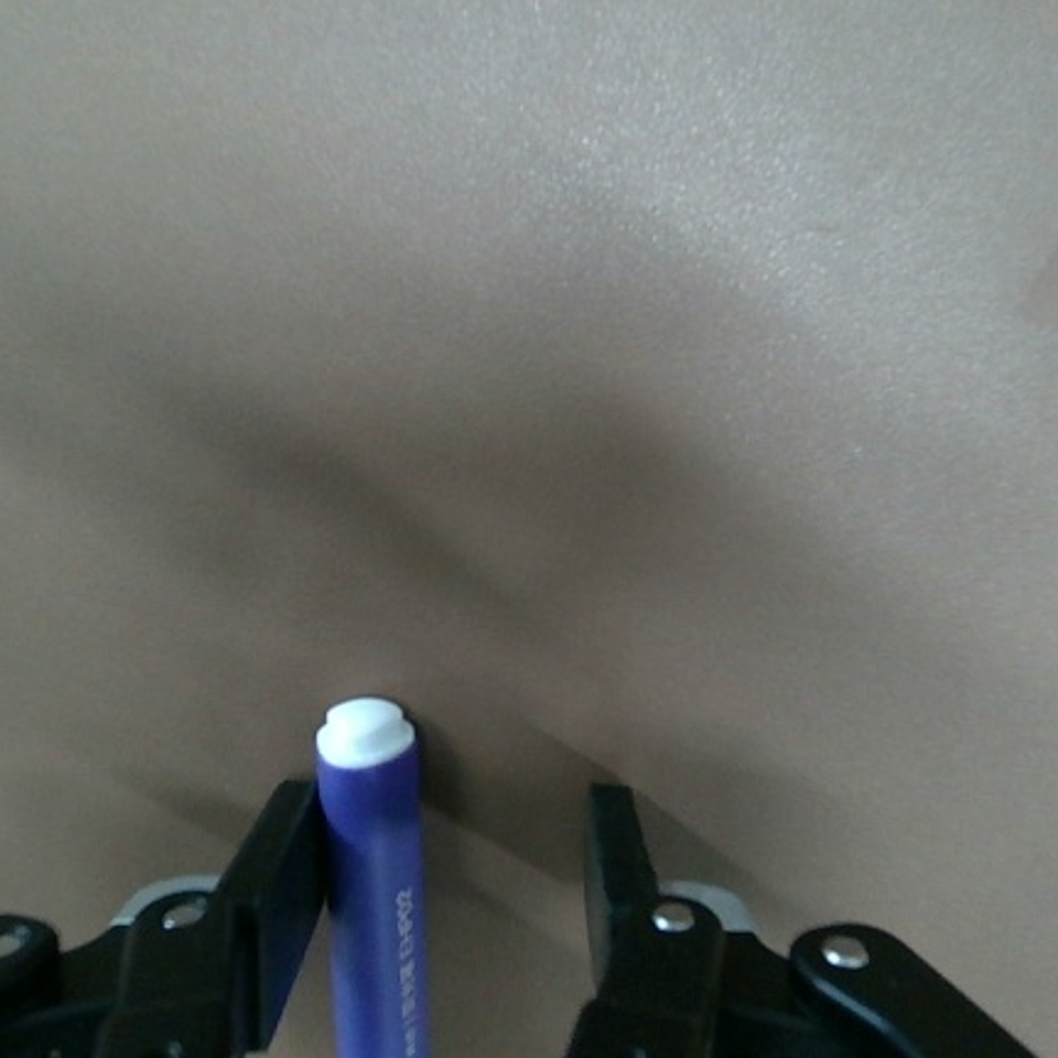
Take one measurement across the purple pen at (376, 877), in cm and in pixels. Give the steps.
True span: about 1.3 cm
Edges: (334, 880), (422, 875)
Span in the image = sqrt((422 - 334)^2 + (880 - 875)^2) = 88 px
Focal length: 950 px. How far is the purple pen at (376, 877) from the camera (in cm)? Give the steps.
Distance from the camera = focal length * true span / span in the image = 950 * 1.3 / 88 = 14.0 cm
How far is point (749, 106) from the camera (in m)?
0.128
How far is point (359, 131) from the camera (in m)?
0.133
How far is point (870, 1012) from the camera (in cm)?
9.7
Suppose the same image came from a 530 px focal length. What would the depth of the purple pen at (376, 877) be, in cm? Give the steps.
Distance from the camera = focal length * true span / span in the image = 530 * 1.3 / 88 = 7.8 cm
